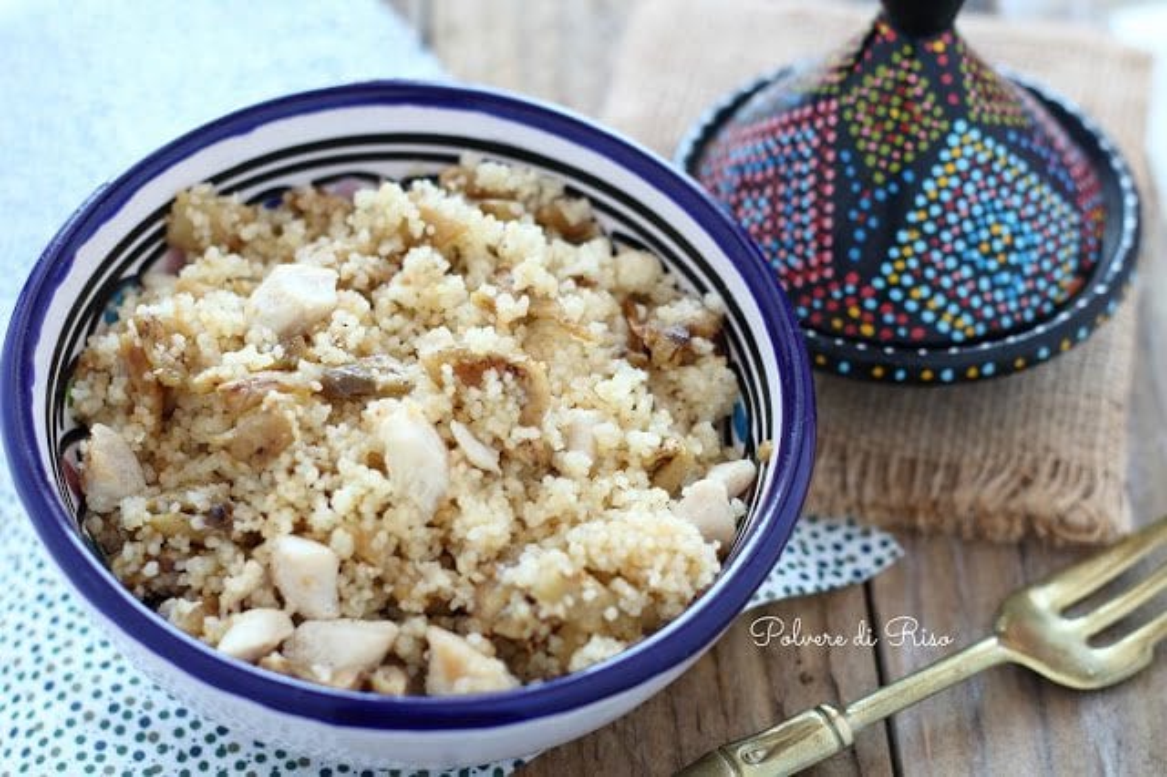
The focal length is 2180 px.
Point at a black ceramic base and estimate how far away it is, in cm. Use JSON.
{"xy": [1012, 341], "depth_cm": 53.5}
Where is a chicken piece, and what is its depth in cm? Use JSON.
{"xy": [413, 455], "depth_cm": 44.7}
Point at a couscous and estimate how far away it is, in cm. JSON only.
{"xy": [411, 433], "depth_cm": 44.8}
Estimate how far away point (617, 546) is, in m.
0.44
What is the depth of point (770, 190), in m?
0.56
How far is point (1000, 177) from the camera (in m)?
0.55
